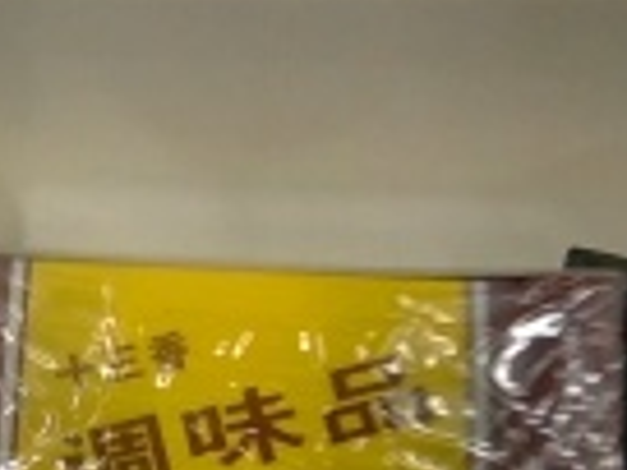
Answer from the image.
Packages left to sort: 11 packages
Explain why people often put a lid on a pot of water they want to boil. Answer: A lid traps heat and steam, so the water boils faster.
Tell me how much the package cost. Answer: Can't tell from the photo.
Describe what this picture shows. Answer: A shiny, plastic-wrapped yellow and dark reddish-brown package with Chinese characters printed on it sits in front of a plain, pale surface.
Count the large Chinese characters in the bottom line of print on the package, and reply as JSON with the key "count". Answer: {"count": 3}
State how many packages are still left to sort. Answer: There are 11 packages left to sort.
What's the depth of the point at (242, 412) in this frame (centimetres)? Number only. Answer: 7.1
